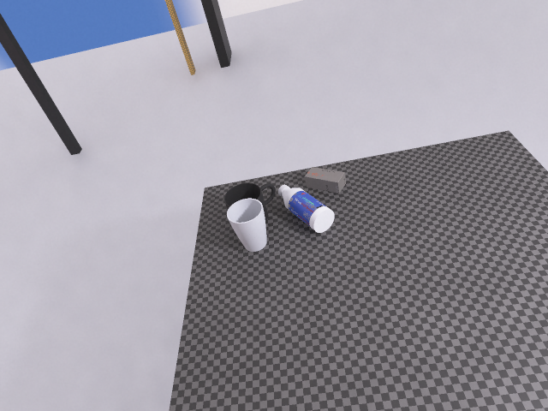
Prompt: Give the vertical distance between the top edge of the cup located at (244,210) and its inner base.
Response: roughly 0.09 metres

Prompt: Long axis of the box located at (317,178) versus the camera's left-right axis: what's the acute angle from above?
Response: roughly 31 deg

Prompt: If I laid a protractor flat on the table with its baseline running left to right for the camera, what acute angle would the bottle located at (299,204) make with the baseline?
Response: roughly 56 deg

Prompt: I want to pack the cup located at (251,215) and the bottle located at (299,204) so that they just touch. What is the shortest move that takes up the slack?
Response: roughly 0.08 metres

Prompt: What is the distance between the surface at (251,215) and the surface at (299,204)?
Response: roughly 0.11 metres

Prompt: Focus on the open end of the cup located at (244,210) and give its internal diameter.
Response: roughly 0.07 metres

